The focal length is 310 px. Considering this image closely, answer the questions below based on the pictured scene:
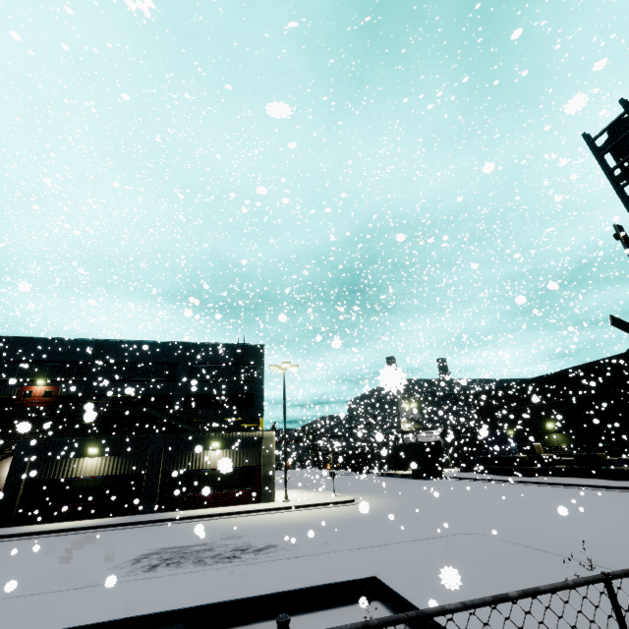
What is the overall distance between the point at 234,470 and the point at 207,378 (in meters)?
12.2

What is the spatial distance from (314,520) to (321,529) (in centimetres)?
239

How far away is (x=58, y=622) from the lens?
6367 millimetres

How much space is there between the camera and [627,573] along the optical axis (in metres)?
2.01

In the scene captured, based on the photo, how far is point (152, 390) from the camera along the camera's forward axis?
31422mm

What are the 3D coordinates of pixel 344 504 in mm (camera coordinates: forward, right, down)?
(20906, 1993, 12642)

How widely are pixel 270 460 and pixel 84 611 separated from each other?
59.0 ft

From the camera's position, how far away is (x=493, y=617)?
5.54 metres

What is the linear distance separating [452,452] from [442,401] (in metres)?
8.55

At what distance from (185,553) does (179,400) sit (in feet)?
70.4

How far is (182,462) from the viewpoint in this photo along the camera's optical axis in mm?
22719

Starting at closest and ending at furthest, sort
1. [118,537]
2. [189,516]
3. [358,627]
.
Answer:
[358,627]
[118,537]
[189,516]

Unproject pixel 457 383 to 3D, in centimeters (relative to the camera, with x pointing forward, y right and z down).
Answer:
(5975, 2717, 1316)

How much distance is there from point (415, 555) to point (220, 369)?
2822cm

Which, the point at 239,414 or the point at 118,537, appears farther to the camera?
the point at 239,414

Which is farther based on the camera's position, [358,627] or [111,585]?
[111,585]

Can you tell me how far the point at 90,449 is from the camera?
21547 mm

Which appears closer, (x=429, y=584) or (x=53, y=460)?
(x=429, y=584)

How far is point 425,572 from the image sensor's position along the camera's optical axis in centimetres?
781

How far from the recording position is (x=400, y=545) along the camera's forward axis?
10.2 meters

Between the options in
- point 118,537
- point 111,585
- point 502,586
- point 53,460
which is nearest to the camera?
point 111,585

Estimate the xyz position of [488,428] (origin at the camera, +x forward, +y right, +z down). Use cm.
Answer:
(4856, 2694, 1768)

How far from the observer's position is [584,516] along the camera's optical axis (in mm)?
13867
